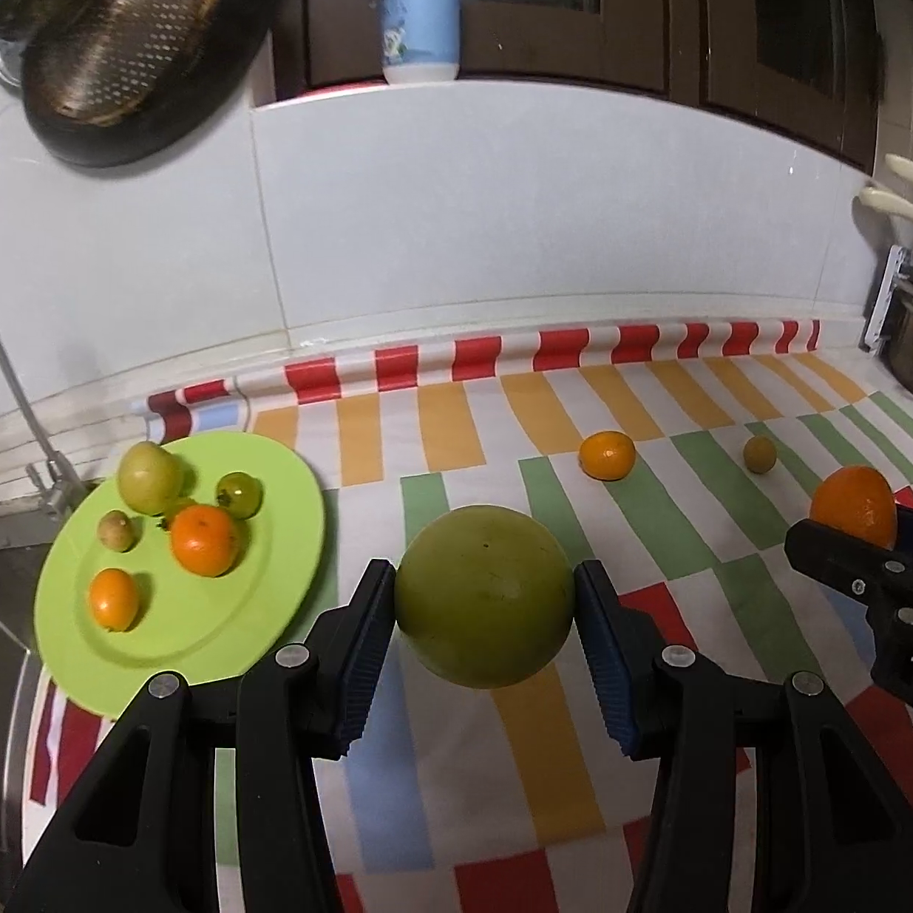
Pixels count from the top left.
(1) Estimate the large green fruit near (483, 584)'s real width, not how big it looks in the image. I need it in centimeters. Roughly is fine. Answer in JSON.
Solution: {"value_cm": 4}
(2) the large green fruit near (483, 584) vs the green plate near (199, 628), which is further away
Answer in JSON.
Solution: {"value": "green plate"}
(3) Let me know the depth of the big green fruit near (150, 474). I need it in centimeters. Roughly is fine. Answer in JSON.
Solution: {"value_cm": 23}
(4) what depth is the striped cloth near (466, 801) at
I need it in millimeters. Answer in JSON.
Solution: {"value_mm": 142}
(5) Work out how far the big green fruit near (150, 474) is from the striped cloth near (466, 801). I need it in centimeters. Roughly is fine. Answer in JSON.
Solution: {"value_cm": 26}
